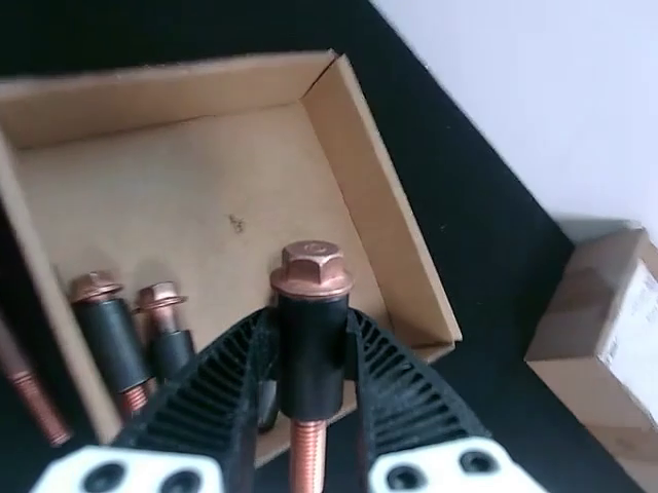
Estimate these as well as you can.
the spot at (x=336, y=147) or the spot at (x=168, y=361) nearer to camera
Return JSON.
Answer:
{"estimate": "spot at (x=168, y=361)"}
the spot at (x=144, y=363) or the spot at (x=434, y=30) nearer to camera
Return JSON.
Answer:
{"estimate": "spot at (x=144, y=363)"}
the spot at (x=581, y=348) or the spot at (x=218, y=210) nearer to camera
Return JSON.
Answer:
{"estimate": "spot at (x=218, y=210)"}
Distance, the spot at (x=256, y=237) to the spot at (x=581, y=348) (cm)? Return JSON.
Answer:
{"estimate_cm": 21.3}
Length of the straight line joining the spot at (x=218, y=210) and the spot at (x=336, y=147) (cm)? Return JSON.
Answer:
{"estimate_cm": 8.2}
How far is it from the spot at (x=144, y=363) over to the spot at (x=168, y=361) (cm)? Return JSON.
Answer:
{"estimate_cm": 1.0}
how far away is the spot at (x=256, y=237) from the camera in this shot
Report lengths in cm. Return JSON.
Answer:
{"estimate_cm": 25.1}
